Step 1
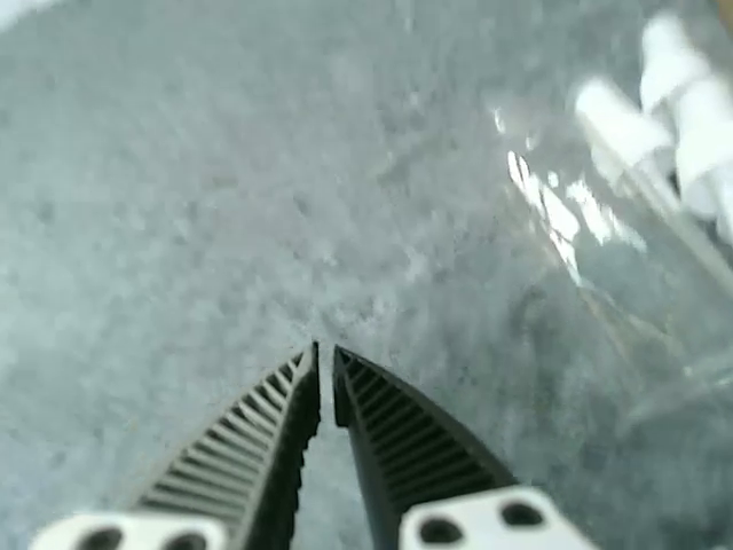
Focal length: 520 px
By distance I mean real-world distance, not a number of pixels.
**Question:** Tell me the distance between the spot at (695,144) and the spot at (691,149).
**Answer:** A string stretched from the spot at (695,144) to the spot at (691,149) would measure 0.002 m.

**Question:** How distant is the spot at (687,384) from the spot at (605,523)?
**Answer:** The real-world distance between the spot at (605,523) and the spot at (687,384) is approximately 0.045 m.

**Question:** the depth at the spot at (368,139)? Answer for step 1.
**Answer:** The distance from the camera to the spot at (368,139) comes out to 0.212 m.

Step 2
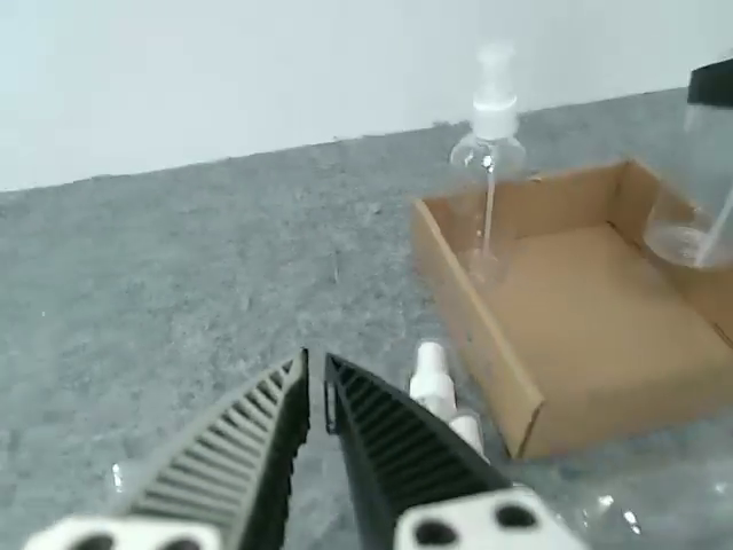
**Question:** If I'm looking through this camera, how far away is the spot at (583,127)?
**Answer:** The distance from the camera to the spot at (583,127) comes out to 0.552 m.

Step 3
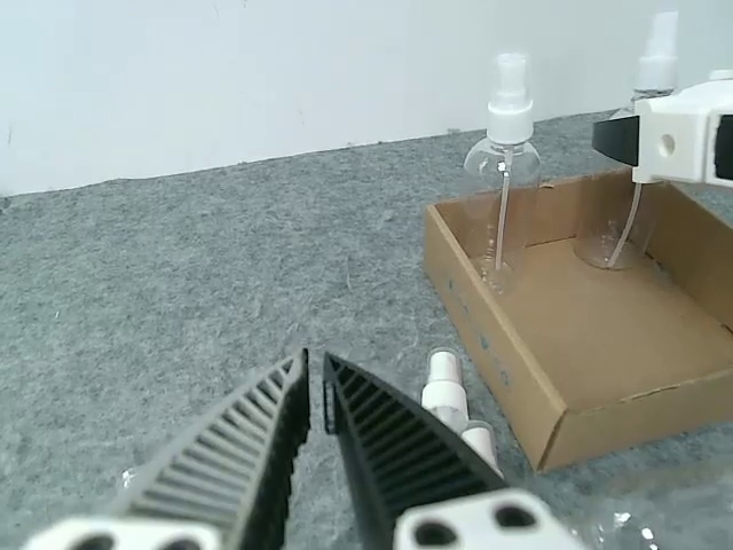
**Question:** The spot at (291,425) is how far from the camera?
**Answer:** The spot at (291,425) lies at roughly 0.110 m from the camera.

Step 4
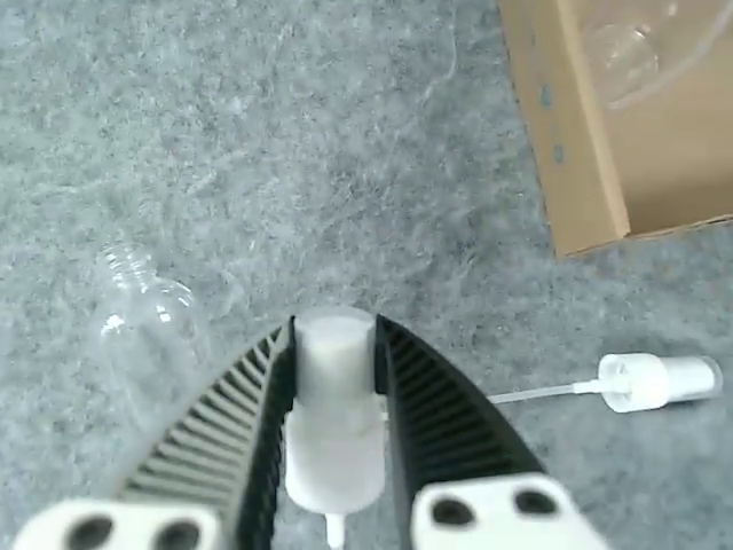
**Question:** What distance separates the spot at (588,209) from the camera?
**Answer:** The spot at (588,209) sits 0.185 m from the camera.

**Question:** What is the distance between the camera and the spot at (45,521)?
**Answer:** Relative to the camera, the spot at (45,521) sits at a depth of 0.071 m.

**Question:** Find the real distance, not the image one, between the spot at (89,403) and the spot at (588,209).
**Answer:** The segment joining the spot at (89,403) and the spot at (588,209) has a length of 0.208 m.

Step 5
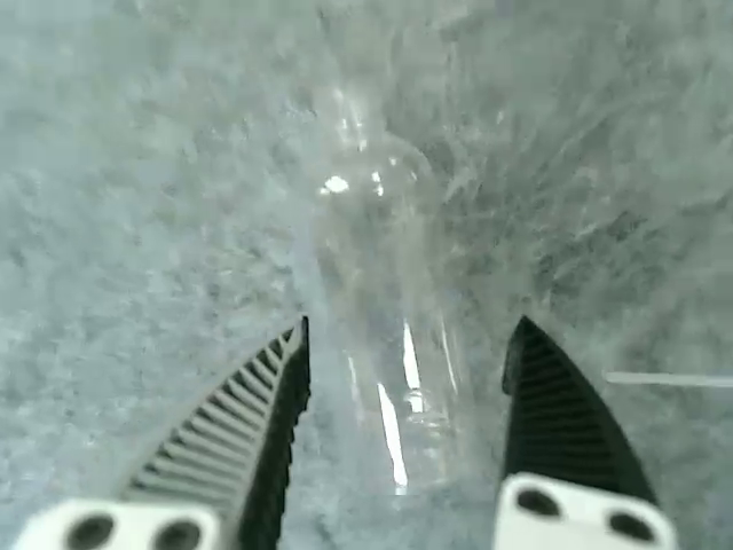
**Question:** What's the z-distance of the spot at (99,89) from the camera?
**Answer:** Seen from the camera, the spot at (99,89) lies at a depth of 0.168 m.

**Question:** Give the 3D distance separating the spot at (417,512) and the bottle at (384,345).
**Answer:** The distance of the spot at (417,512) from the bottle at (384,345) is about 0.058 m.

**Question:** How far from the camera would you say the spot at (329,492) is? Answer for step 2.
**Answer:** From where the picture was taken, the spot at (329,492) is about 0.273 m away.

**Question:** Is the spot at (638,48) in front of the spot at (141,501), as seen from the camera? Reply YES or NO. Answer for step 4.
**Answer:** NO

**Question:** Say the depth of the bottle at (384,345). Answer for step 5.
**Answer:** From the look of it, the bottle at (384,345) is 0.169 m from the camera.

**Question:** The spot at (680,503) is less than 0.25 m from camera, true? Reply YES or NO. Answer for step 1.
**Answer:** YES

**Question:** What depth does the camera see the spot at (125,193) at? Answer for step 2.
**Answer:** The camera sees the spot at (125,193) at a depth of 0.519 m.

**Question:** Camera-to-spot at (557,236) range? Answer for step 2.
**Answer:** Looking through the camera, the spot at (557,236) is about 0.410 m away.

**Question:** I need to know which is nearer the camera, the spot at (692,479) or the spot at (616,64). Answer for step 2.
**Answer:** Depth-wise, of the spot at (692,479) and the spot at (616,64), the nearer is the spot at (692,479).

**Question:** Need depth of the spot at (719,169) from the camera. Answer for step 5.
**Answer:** The spot at (719,169) is at a depth of 0.162 m.

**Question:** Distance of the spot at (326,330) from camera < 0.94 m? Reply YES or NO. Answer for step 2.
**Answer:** YES

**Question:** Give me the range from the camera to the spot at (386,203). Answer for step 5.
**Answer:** The spot at (386,203) appears at a camera distance of 0.166 m.

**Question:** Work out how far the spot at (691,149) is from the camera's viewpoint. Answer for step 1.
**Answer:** The distance between the lens and the spot at (691,149) is 0.159 m.

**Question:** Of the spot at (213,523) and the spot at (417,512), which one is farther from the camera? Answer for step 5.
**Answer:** For the spot at (417,512) versus the spot at (213,523), the deeper object is the spot at (417,512).

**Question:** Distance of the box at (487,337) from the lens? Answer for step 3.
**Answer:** From where the picture was taken, the box at (487,337) is about 0.322 m away.

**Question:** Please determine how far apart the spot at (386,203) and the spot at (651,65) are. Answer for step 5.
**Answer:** From the spot at (386,203) to the spot at (651,65) it is 0.092 m.

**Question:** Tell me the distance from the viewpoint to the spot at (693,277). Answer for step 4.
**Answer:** The spot at (693,277) has a depth from the camera of 0.221 m.

